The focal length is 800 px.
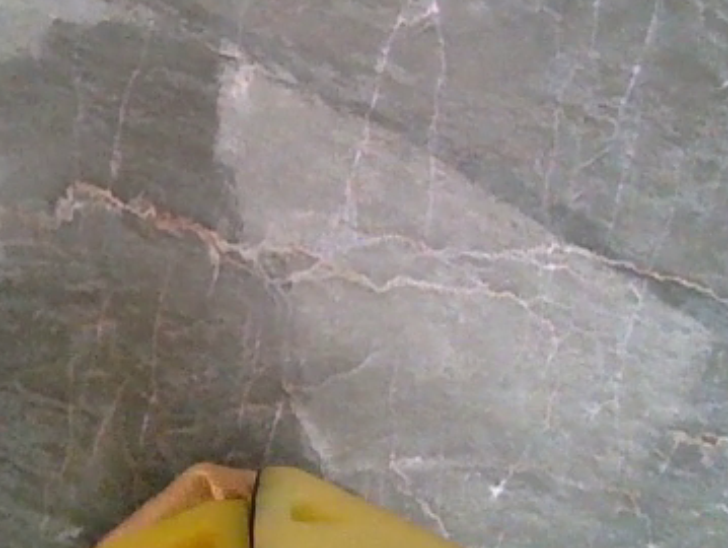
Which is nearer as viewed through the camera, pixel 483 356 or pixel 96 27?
pixel 96 27

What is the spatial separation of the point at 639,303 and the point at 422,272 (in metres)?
0.034

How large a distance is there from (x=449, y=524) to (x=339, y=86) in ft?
0.214

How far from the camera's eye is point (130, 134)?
9.7 centimetres

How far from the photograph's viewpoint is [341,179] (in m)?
0.106

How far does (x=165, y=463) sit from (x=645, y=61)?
87 mm

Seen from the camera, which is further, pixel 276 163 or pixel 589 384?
pixel 589 384

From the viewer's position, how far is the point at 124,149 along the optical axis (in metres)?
0.097

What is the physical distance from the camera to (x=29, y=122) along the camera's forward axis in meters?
0.092

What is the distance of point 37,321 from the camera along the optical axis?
0.319 ft

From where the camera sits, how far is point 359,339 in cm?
11.2

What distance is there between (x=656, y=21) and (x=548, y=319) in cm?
4.4

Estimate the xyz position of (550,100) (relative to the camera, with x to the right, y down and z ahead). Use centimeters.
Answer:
(2.5, -2.4, 11.4)

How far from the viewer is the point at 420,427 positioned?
0.385 ft

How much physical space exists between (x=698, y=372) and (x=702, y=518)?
24 millimetres

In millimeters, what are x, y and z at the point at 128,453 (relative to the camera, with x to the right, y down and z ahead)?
(-31, 24, 104)

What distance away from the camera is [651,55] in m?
0.117

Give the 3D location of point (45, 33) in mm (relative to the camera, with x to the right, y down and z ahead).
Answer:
(-39, -29, 91)

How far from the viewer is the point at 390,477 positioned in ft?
0.385

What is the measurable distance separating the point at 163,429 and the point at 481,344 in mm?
46

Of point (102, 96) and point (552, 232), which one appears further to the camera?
point (552, 232)
